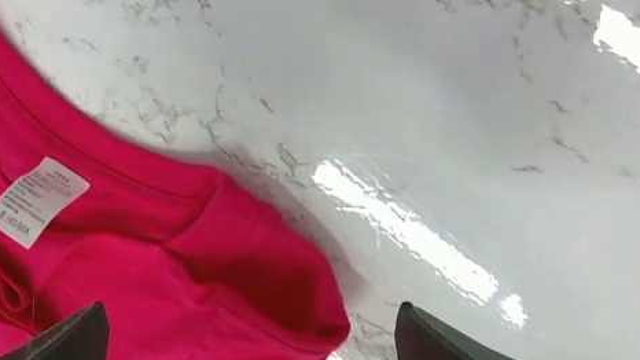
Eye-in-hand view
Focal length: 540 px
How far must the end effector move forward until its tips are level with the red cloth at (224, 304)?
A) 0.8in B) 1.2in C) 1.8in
C) 1.8in
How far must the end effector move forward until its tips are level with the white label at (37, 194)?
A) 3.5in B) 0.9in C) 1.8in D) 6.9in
A) 3.5in
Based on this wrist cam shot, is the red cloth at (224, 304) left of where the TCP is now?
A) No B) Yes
B) Yes
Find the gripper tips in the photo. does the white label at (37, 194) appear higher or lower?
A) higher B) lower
A) higher
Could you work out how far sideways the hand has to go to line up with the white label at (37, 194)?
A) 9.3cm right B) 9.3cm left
B) 9.3cm left
